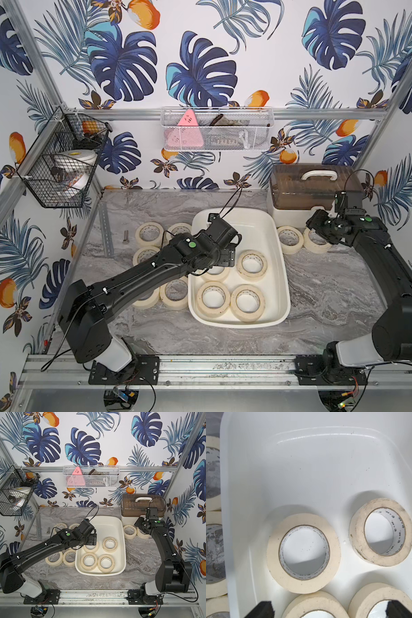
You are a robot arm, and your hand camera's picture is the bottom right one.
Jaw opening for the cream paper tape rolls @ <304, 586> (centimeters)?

around 11 cm

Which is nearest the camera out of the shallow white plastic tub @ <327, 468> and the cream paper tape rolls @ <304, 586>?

the cream paper tape rolls

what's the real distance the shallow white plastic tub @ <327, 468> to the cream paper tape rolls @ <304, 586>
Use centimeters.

around 21 cm

